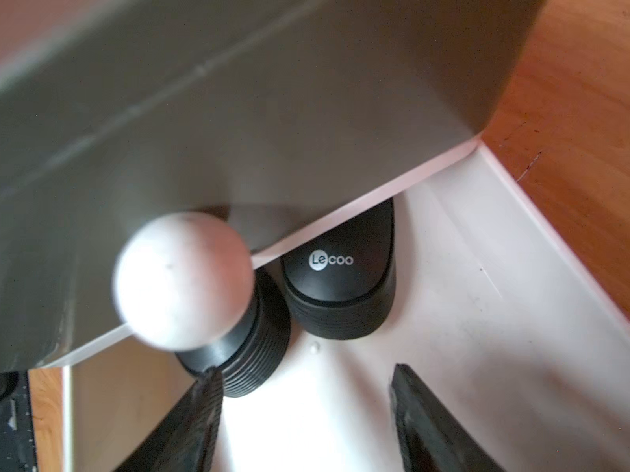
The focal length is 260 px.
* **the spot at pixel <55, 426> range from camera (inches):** 10.0
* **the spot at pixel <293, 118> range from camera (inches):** 2.2
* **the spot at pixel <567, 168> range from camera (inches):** 8.4
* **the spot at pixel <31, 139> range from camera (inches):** 1.6
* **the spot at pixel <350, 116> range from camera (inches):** 2.4
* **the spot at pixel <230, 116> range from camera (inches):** 2.0
